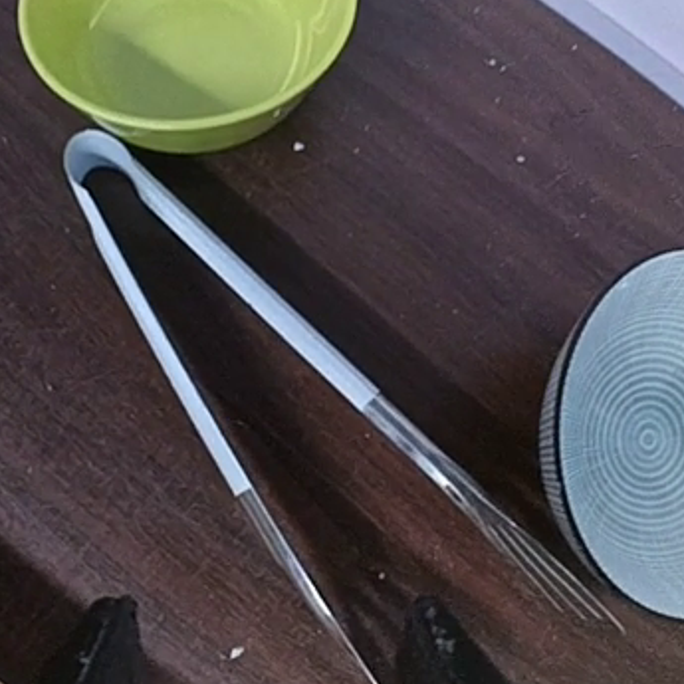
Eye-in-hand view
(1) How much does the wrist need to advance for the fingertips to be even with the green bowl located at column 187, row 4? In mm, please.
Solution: 203 mm.
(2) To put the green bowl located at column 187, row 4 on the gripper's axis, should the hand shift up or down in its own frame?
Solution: Shift up.
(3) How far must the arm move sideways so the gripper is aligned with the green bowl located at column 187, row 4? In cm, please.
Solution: Something like 2.9 cm to the left.
